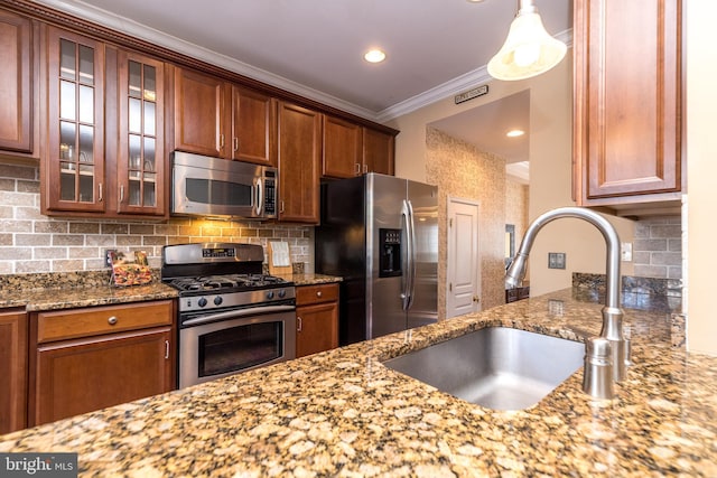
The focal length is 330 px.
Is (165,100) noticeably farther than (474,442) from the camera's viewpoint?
Yes

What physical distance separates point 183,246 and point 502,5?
2.73 meters

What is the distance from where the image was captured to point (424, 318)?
3.08m

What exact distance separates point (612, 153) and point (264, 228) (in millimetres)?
2605

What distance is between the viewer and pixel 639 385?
0.73 meters

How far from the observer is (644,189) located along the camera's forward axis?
3.58 feet

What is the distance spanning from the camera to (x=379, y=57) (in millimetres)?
2641

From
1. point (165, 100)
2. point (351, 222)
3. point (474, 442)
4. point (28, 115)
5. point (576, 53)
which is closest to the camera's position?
point (474, 442)

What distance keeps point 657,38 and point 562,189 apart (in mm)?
1473

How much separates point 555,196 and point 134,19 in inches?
124

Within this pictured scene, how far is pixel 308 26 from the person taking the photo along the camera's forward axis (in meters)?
2.29

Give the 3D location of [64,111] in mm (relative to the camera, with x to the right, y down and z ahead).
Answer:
(-1695, -736, 1919)

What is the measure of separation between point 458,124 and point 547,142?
3.62ft

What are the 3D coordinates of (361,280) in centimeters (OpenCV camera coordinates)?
(2, 34, 271)

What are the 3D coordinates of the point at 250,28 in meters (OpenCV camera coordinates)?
(-0.75, -1.46, 2.31)

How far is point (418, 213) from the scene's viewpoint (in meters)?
3.02

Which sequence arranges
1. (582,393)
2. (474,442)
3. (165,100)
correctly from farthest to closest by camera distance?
(165,100)
(582,393)
(474,442)

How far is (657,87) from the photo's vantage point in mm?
1047

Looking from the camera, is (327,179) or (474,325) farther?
(327,179)

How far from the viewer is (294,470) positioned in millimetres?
443

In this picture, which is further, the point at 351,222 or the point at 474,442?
the point at 351,222

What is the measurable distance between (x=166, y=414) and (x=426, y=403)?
47 centimetres

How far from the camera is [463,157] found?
4.02 metres
